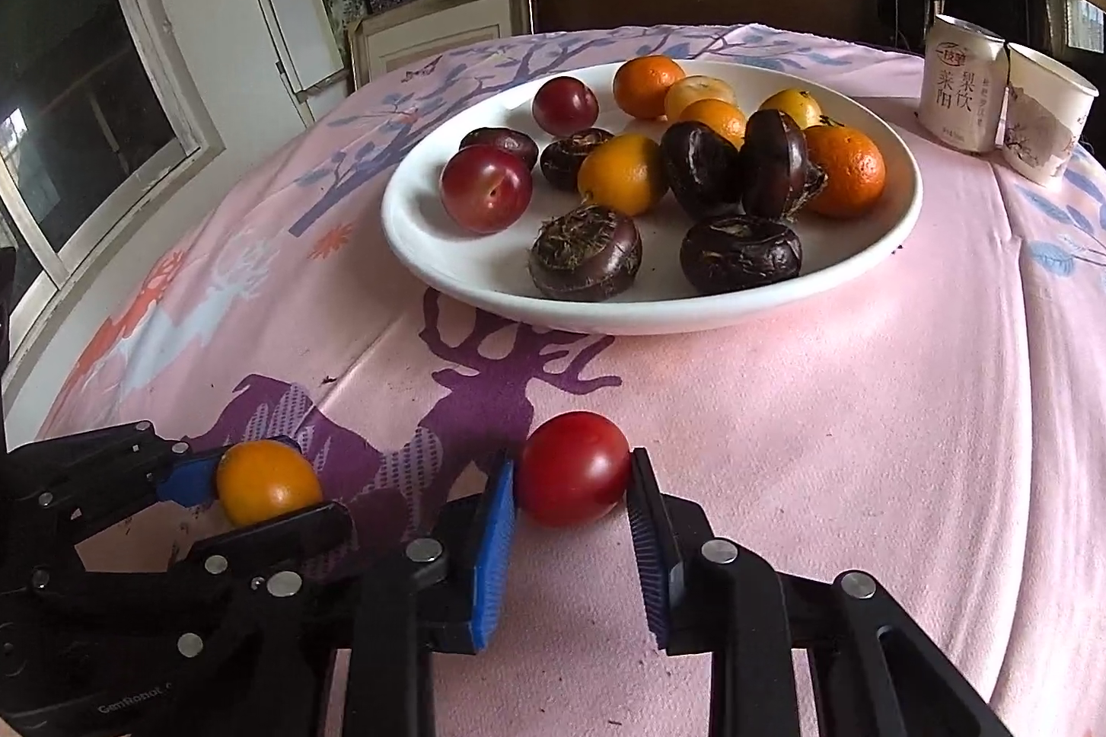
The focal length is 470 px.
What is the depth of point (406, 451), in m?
0.15
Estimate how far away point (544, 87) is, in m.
0.25
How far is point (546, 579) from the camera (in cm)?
11.8
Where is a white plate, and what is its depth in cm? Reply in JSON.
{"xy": [652, 308], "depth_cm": 12.2}
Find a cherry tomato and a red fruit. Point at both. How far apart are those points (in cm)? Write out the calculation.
Cherry tomato: at (572, 476), depth ≈ 11.0 cm
Red fruit: at (563, 105), depth ≈ 25.0 cm
Difference across the image ≈ 17.3 cm
Depth difference = 25.0 − 11.0 = 14.0 cm
Distance = √(difference across the image² + depth difference²) = √(17.3² + 14.0²) = 22.3 cm
